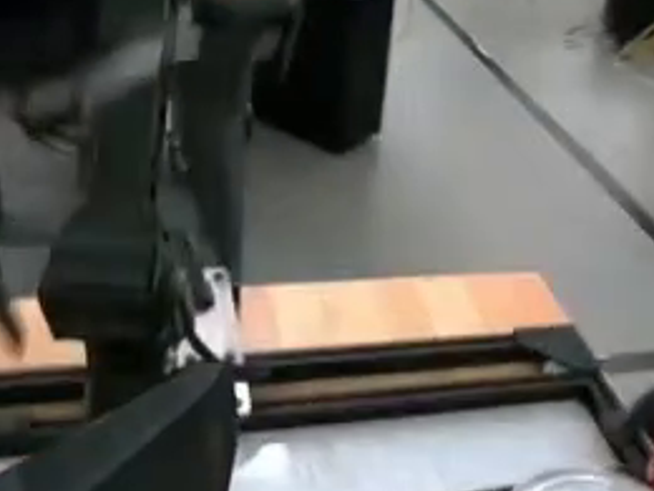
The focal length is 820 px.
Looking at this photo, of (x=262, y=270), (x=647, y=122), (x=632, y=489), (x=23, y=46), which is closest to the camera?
(x=632, y=489)

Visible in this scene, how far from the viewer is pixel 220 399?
10.4 cm

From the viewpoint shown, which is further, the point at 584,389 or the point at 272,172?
the point at 272,172

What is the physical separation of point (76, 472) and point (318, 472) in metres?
0.530

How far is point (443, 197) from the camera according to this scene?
2.628 meters

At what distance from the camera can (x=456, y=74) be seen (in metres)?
3.628

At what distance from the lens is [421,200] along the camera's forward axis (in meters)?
2.601

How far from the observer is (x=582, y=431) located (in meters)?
0.628

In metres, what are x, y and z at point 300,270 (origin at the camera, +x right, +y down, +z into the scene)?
(-0.064, 0.069, 2.222)

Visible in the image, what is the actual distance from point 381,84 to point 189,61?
8.724ft

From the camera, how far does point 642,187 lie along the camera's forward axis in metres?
2.787

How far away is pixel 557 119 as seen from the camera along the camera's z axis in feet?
10.667

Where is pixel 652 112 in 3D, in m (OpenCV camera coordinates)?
(1.423, -0.584, 3.422)

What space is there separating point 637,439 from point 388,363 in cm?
20.7

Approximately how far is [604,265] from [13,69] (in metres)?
2.272

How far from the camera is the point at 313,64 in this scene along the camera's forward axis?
9.115ft

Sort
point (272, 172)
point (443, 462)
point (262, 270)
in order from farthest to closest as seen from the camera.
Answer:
1. point (272, 172)
2. point (262, 270)
3. point (443, 462)

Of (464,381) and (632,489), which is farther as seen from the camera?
(464,381)

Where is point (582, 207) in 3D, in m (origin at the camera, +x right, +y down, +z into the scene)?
(0.852, -0.126, 2.636)

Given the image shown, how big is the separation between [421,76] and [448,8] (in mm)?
1025

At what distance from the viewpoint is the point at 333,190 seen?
2621mm

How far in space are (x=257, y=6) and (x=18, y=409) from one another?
0.426 meters
